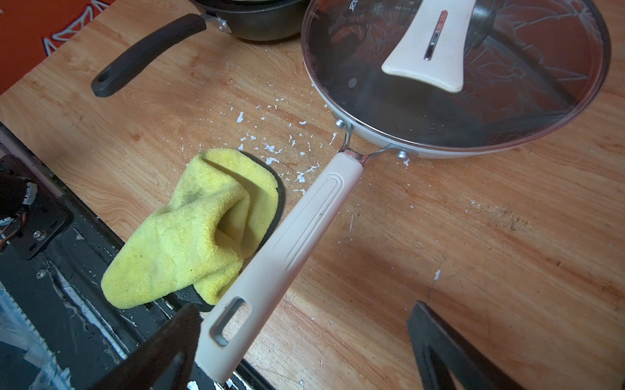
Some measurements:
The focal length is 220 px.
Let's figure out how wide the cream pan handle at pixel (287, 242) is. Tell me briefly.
Roughly 3.1 centimetres.
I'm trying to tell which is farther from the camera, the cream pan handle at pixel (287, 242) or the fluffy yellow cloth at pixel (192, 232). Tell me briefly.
The farther one is the fluffy yellow cloth.
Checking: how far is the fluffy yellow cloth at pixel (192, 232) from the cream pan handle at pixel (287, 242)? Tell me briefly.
It comes to 11.7 centimetres.
